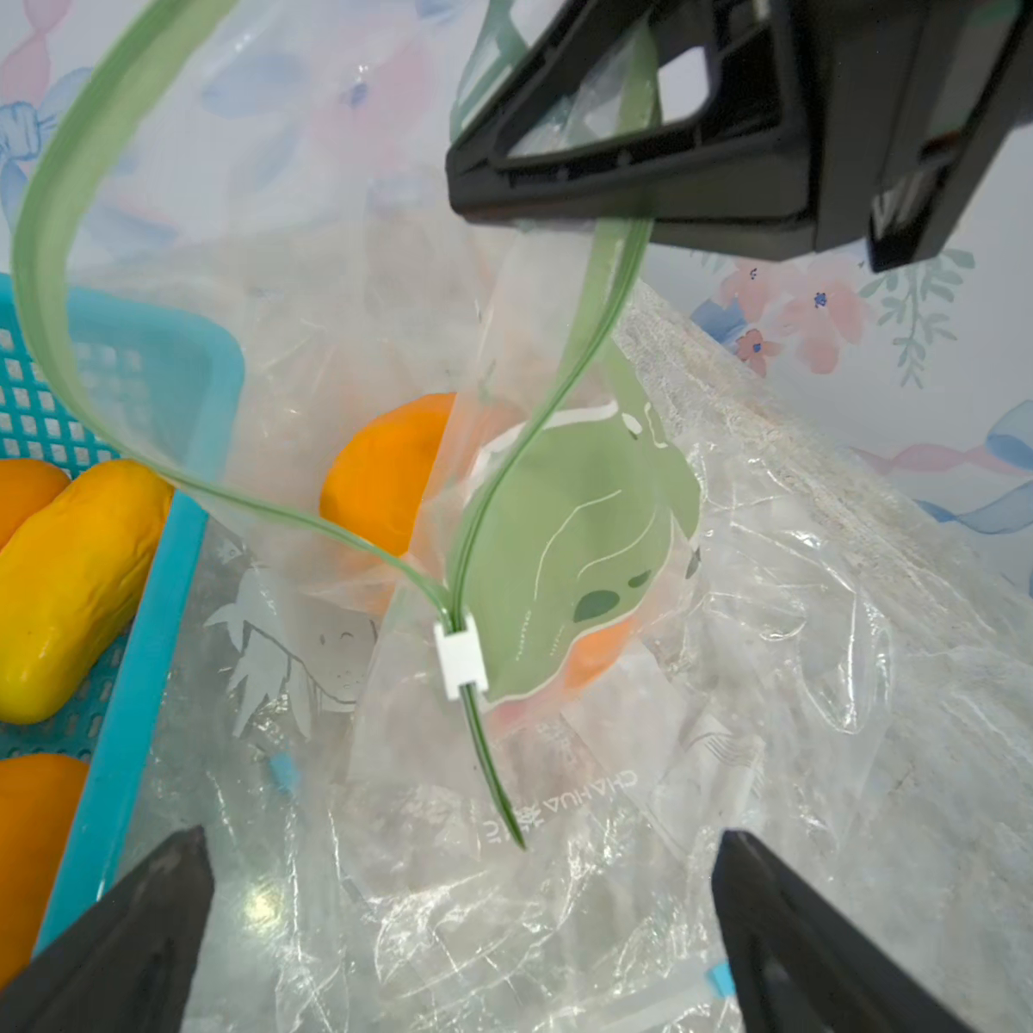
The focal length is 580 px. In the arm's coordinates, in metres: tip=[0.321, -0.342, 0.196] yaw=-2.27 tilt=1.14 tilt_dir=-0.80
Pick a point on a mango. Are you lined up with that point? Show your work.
Mango: pixel (383, 473)
Spot straight below the gripper: (370, 948)
Gap right in the picture ~ -0.019 m, ignoring height (the point only appears right of the landing spot because of the viewpoint)
Gap up in the picture ~ 0.128 m
Picture right, in the arm's axes = (cos(yaw), sin(yaw)) = (cos(-2.27), sin(-2.27)) = (-0.644, -0.765)
Picture up, in the arm's axes = (-sin(yaw), cos(yaw)) = (0.765, -0.644)
Move = gap right * picture right + gap up * picture up = -0.019 * (-0.644, -0.765) + 0.128 * (0.765, -0.644) = (0.110, -0.068) m
Goal = tip + move = (0.321, -0.342) + (0.110, -0.068) = (0.431, -0.410) m
Distance to move = sqrt(0.110**2 + (-0.068)**2) = 0.129 m
Lined up (within 0.02 m)? 0.129 >= 0.02, so no
